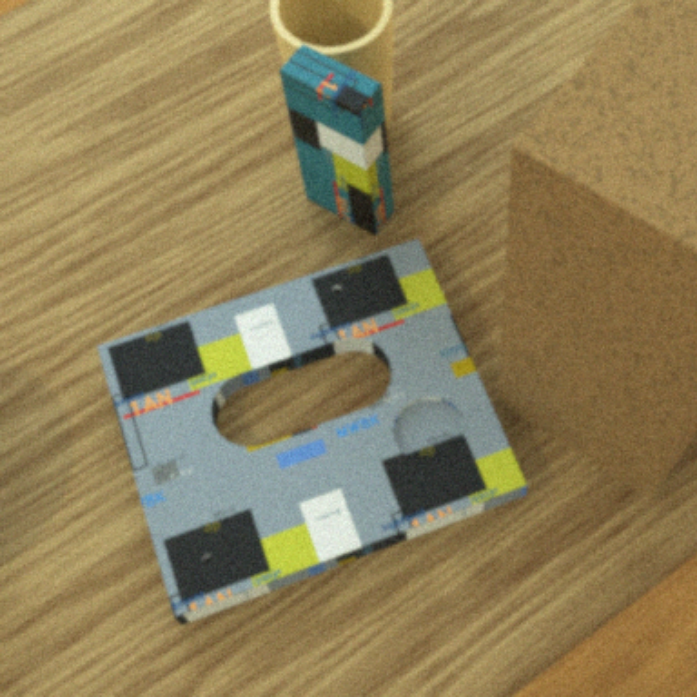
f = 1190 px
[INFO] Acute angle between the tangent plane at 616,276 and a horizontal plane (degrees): 90
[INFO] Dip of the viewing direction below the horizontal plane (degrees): 63
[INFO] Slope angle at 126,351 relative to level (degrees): 0
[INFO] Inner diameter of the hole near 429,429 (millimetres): 36
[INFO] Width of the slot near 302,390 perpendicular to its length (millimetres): 42
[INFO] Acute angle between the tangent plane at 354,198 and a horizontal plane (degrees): 90
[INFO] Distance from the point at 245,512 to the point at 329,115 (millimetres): 198
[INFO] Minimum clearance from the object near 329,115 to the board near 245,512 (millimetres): 19
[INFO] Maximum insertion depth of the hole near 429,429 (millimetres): 4
